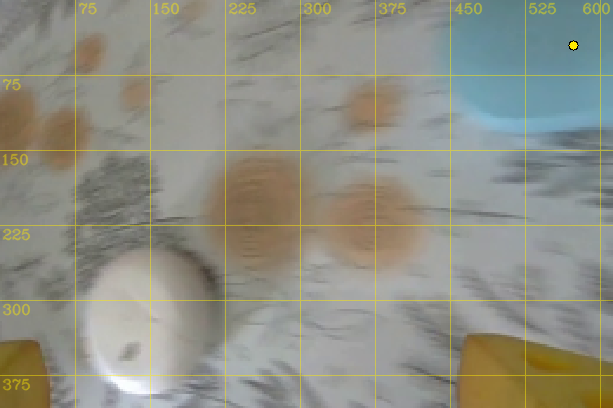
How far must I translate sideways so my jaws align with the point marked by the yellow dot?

Something like 79 millimeters right.

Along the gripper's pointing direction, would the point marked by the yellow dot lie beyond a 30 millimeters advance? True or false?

true

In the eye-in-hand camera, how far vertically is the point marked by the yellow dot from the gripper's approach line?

It's 30 millimeters up.

